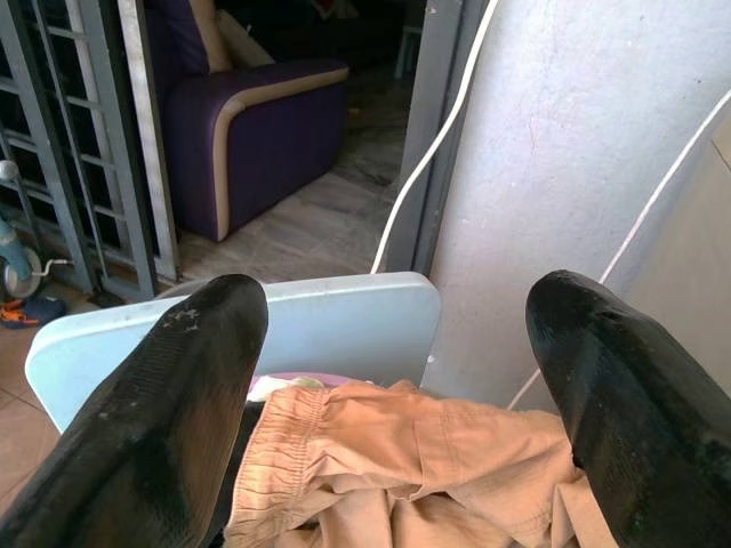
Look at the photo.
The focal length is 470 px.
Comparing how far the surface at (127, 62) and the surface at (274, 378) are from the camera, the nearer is the surface at (274, 378).
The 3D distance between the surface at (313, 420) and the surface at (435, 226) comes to 0.57m.
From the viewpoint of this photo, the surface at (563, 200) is 0.75m away.
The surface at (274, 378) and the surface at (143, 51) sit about 0.96m from each other.
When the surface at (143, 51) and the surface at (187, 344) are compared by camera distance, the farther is the surface at (143, 51).
